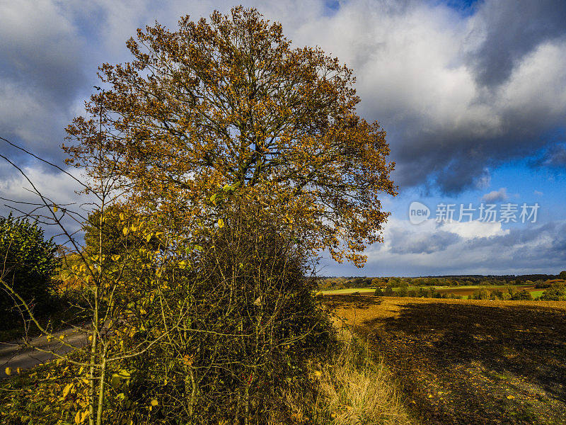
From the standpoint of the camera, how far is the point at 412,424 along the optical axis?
14.2 ft

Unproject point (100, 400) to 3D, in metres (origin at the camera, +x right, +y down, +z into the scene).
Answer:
(-1.63, 1.68, 2.43)

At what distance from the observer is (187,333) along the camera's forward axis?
3846mm

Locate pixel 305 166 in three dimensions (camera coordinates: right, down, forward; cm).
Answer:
(89, -183, 1087)

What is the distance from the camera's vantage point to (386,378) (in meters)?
5.82

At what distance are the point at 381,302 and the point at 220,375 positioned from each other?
45.7ft

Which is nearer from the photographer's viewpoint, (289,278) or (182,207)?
(289,278)

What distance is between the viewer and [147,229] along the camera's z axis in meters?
3.70

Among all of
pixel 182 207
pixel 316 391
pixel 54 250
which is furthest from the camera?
pixel 182 207

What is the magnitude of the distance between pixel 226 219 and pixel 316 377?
3.36 metres

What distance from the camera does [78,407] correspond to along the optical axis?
3.76 meters

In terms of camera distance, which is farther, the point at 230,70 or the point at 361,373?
the point at 230,70

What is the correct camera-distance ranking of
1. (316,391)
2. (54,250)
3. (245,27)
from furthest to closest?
1. (245,27)
2. (316,391)
3. (54,250)

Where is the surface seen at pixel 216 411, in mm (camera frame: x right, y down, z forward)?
(-920, 2740, 3736)

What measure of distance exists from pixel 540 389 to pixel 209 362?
252 inches

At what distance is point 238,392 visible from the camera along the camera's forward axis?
149 inches

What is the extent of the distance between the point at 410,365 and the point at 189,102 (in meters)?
13.0

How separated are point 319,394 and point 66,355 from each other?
3801 millimetres

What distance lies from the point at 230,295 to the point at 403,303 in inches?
574

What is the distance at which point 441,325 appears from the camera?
32.7ft

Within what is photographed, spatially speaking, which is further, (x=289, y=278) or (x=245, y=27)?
(x=245, y=27)

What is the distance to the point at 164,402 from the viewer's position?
12.1 feet

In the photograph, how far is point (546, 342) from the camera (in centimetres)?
780
